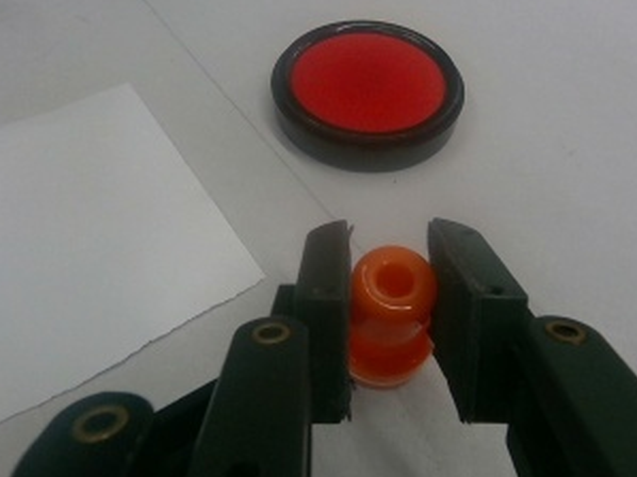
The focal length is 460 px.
Operator: Does the spot at pixel x=535, y=350 lie beyond 4.1 cm of the camera?
Robot: yes
Operator: I'd like the distance from the camera to the spot at pixel x=13, y=190. (in cm) Number only.
Robot: 15.5
Operator: Can you tell if the orange spool located at x=388, y=309 is closer to the camera than the spot at pixel x=280, y=24?
Robot: yes
Operator: Compare the depth of the spot at pixel x=339, y=311 and the spot at pixel x=26, y=275. Which is farther?
Robot: spot at pixel x=26, y=275
Operator: Which object lies further away from the lens, the spot at pixel x=393, y=284 or the spot at pixel x=231, y=271?
Robot: spot at pixel x=231, y=271
Operator: Calculate the distance from the orange spool located at x=388, y=309 to the spot at pixel x=26, y=275. (in cm) Number only.
Robot: 11.1
Operator: Between the spot at pixel x=13, y=190 and the spot at pixel x=339, y=311, how far is it (cm)? Number only.
Robot: 13.4
